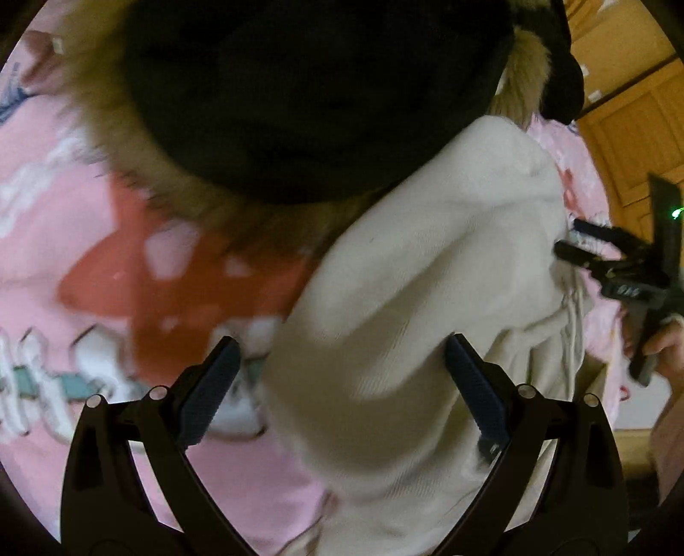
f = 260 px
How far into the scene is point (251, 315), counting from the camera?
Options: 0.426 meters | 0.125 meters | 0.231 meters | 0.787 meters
0.125 meters
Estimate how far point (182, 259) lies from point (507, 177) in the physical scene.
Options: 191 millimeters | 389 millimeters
191 millimeters
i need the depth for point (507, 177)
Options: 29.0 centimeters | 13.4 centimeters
13.4 centimeters
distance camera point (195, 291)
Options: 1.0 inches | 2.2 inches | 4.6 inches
4.6 inches
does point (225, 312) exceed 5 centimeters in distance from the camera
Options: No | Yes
Yes
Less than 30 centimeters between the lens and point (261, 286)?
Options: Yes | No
Yes
